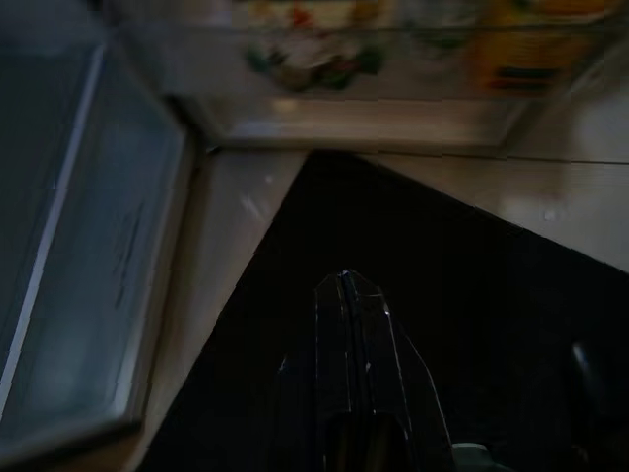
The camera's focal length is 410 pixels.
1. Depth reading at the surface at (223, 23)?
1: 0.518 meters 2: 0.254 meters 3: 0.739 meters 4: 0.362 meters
4
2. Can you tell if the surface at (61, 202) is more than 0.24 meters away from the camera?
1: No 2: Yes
2
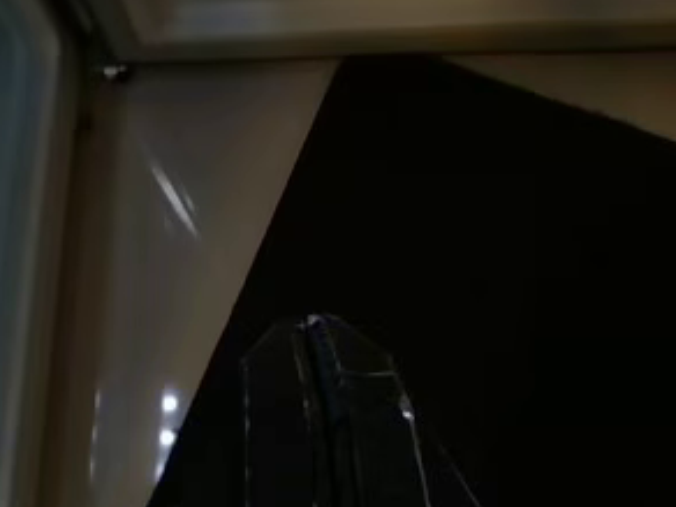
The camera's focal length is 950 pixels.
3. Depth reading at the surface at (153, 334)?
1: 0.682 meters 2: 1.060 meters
1
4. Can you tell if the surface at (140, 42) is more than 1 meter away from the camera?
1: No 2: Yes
1
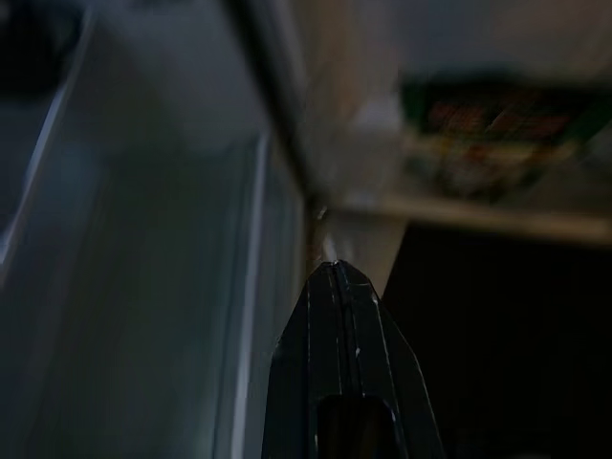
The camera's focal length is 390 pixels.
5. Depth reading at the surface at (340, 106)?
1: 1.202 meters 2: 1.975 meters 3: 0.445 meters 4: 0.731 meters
3
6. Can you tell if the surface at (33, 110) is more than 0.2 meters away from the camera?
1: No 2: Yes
2
